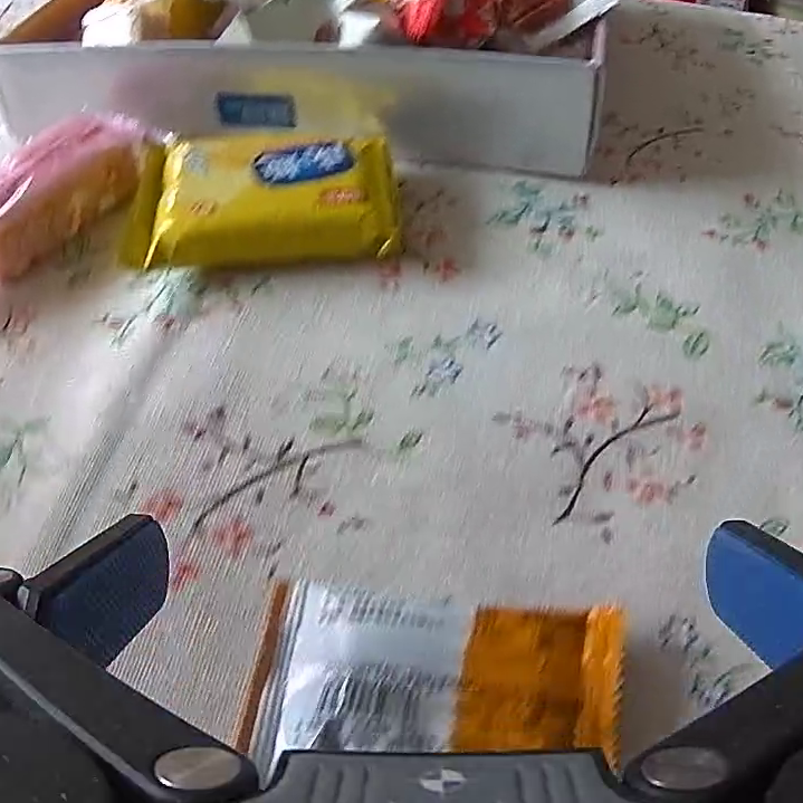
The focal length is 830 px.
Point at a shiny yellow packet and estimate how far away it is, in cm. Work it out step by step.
Pixel: (252, 200)
Endpoints: (133, 205), (397, 195)
Size in the image = √((397 − 133)² + (205 − 195)²) = 264 px
True size ≈ 8.6 cm
Depth = focal length × true size / size in the image = 830 × 8.6 / 264 = 27.0 cm
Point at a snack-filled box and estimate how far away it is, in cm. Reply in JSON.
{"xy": [470, 110], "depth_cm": 28.6}
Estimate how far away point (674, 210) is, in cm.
29.1
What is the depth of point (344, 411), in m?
0.216
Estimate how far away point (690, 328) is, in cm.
24.4
